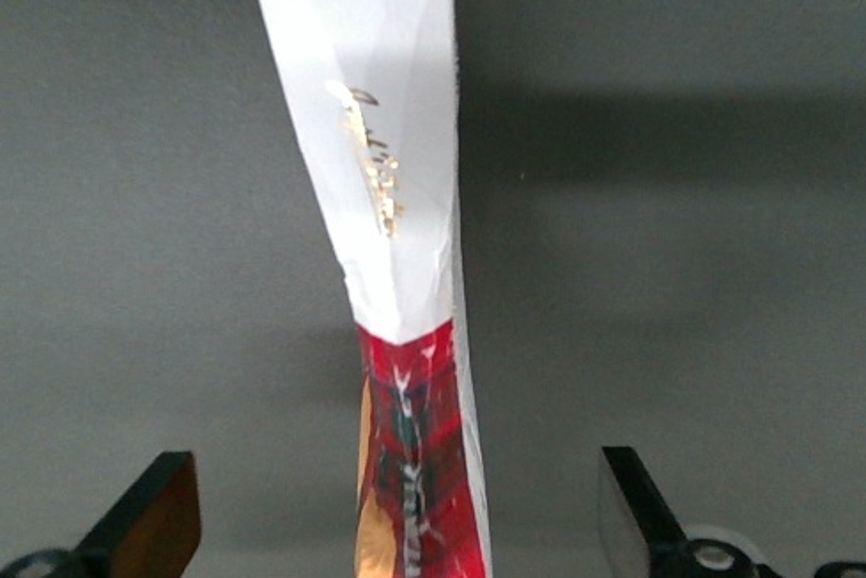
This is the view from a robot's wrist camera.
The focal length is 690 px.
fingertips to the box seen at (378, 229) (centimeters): 6.1
